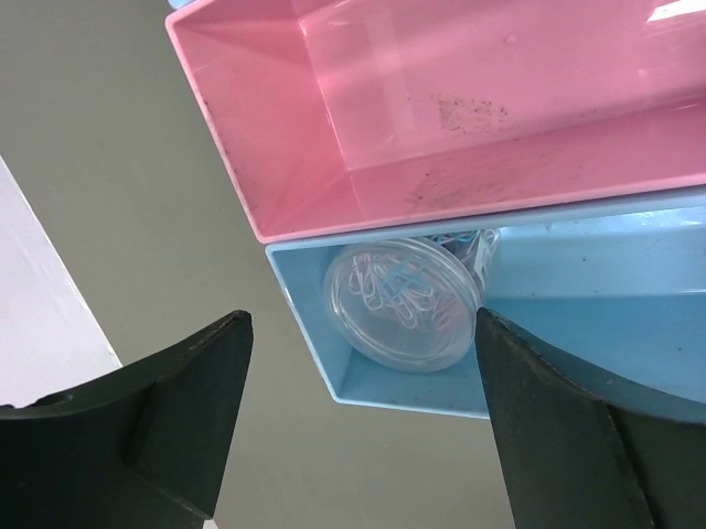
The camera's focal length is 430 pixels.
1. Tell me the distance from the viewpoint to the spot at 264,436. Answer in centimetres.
about 36.1 cm
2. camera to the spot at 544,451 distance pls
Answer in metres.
about 0.091 m
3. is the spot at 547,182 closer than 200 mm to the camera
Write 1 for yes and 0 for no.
1
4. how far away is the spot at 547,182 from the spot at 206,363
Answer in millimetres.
about 98 mm
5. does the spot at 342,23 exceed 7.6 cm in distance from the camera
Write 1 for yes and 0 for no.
1
